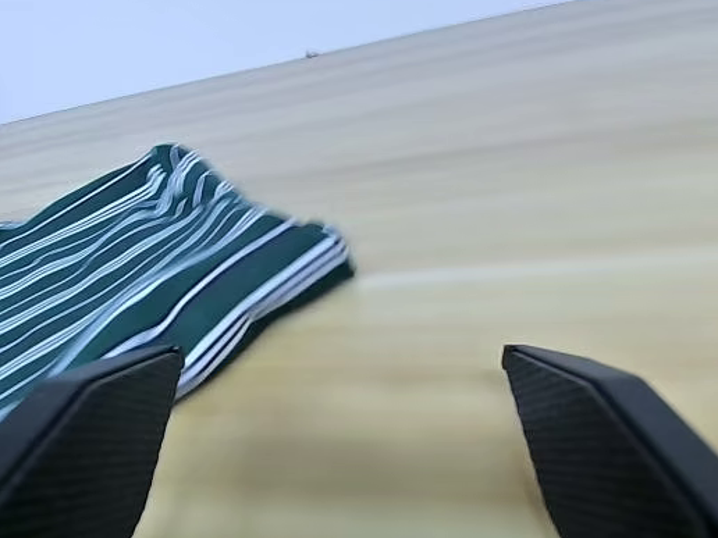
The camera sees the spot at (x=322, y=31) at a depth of 0.53 m.
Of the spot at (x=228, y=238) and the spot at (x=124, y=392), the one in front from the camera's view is the spot at (x=124, y=392).
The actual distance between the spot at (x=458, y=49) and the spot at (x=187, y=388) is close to 0.41 m.
